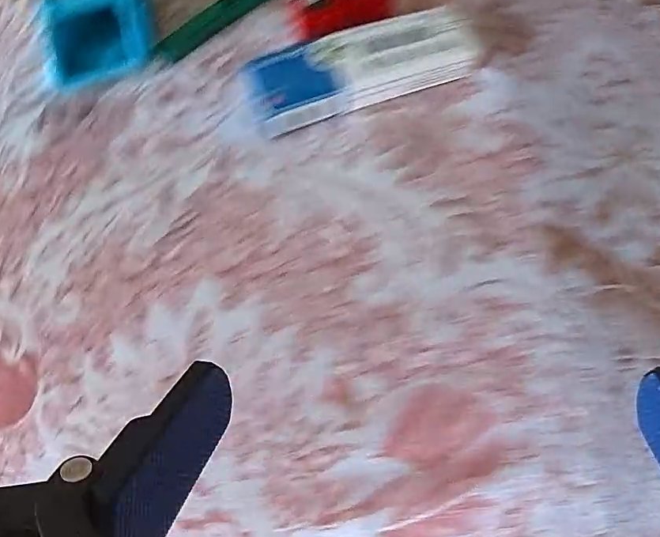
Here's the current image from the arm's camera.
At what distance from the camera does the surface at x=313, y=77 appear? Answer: I'd say 20.7 centimeters.
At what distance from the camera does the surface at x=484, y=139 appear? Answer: I'd say 22.0 centimeters.
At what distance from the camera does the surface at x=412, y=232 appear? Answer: I'd say 21.1 centimeters.
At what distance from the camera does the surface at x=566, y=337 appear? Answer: I'd say 19.8 centimeters.
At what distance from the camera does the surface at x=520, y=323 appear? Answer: I'd say 20.0 centimeters.
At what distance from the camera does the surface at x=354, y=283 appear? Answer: I'd say 20.8 centimeters.
